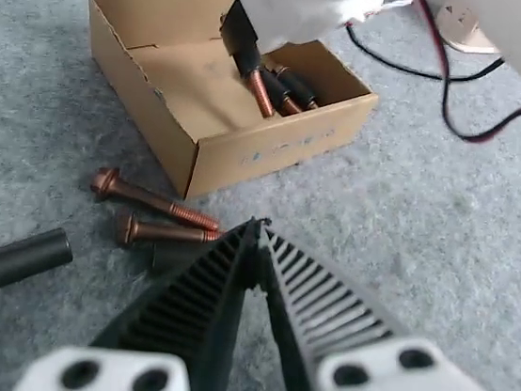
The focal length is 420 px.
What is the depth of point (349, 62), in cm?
43.2
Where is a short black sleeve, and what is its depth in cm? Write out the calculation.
Position in the image: (25, 258)
Edges: (19, 240), (31, 276)
Apparent span = √((31 - 19)² + (276 - 240)²) = 38 px
True span ≈ 1.8 cm
Distance from the camera = focal length × true span / apparent span = 420 × 1.8 / 38 = 19.9 cm
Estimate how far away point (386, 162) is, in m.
0.34
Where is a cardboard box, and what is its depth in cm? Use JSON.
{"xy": [273, 148], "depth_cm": 27.6}
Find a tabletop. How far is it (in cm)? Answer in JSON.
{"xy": [470, 250], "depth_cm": 30.3}
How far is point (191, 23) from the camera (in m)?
0.35
